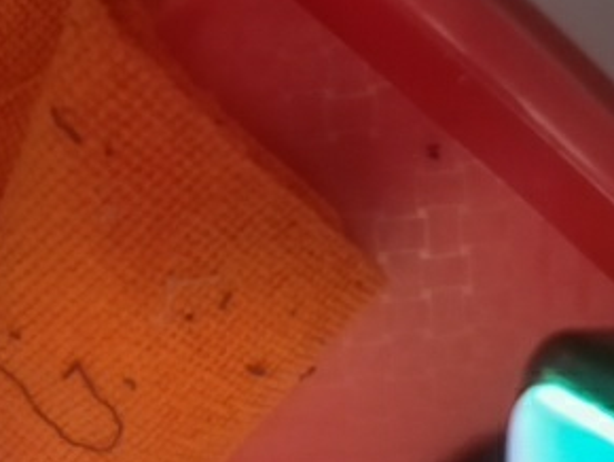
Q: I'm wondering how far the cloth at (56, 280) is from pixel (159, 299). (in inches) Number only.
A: 0.8
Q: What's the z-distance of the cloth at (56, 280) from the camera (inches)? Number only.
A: 5.4
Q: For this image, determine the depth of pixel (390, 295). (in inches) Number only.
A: 6.1
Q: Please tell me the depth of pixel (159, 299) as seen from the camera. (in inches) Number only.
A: 5.5
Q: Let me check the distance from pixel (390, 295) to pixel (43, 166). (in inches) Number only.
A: 3.1
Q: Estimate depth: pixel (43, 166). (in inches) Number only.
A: 5.2
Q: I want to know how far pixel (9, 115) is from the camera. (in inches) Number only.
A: 5.3
